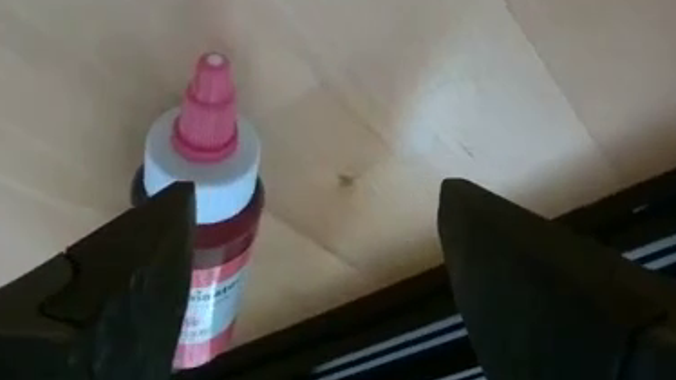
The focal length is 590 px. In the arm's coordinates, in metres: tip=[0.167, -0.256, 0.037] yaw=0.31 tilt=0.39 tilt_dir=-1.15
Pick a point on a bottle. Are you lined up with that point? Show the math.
Bottle: at (203, 145)
Spot straight below the gripper: (302, 37)
Gap right in the picture: about -0.025 m
Gap up in the picture: about -0.008 m
Picture right, in the arm's axes = (cos(yaw), sin(yaw)) = (cos(0.31), sin(0.31)) = (0.952, 0.305)
Picture up, in the arm's axes = (-sin(yaw), cos(yaw)) = (-0.305, 0.952)
Move = gap right * picture right + gap up * picture up = -0.025 * (0.952, 0.305) + (-0.008) * (-0.305, 0.952) = (-0.021, -0.015) m
New position = tip + move = (0.167, -0.256) + (-0.021, -0.015) = (0.146, -0.271) m
Length of the move = sqrt((-0.021)^2 + (-0.015)^2) = 0.026 m
Lined up (within 0.02 m)? 0.026 >= 0.02, so no
